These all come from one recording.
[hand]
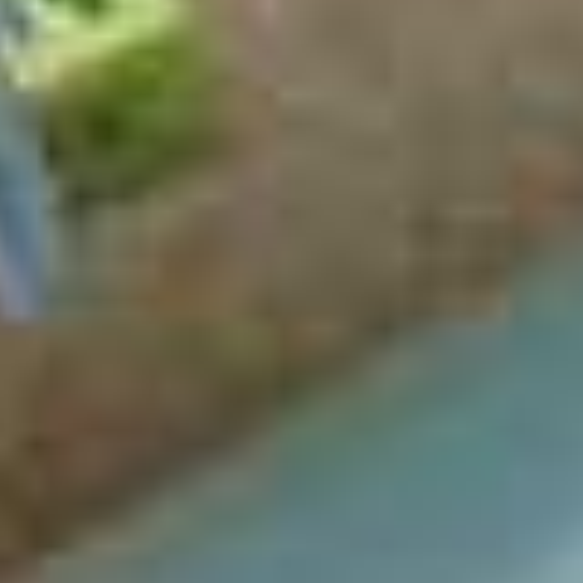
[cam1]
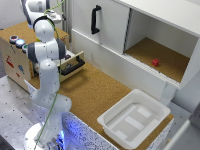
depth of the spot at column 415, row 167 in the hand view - 0.266 m.
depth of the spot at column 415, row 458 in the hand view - 0.355 m.
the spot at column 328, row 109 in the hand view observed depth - 0.272 m.
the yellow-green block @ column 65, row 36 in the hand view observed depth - 0.246 m.
